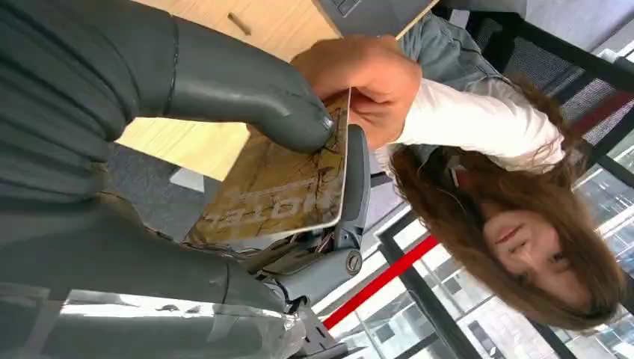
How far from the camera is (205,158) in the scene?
516 mm

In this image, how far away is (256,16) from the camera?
15.79 inches

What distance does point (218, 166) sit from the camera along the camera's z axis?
0.545 m
